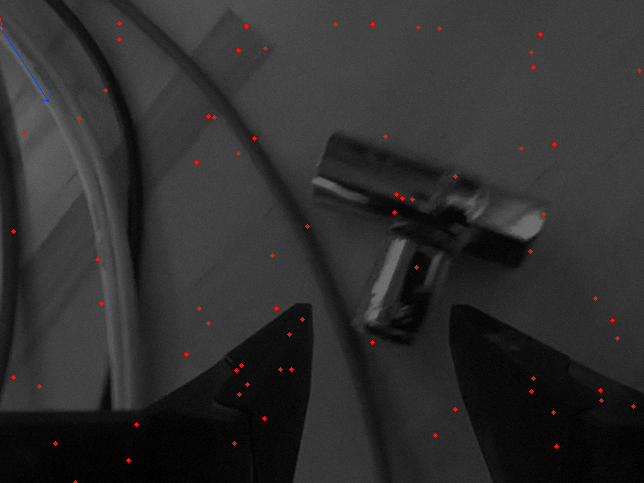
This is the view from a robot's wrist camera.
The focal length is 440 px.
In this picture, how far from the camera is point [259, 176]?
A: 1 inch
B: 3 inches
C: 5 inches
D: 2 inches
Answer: C: 5 inches
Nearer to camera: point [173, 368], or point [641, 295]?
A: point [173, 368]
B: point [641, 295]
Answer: B: point [641, 295]
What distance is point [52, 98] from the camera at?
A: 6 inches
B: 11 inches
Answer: A: 6 inches
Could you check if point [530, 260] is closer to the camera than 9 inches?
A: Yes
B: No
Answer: A: Yes
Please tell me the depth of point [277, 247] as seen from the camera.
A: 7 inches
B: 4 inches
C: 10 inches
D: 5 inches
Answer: D: 5 inches
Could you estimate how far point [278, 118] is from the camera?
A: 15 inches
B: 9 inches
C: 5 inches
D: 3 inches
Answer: C: 5 inches
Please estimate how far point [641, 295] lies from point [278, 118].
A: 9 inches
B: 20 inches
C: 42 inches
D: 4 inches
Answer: D: 4 inches
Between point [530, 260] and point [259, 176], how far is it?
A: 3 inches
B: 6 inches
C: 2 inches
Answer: A: 3 inches
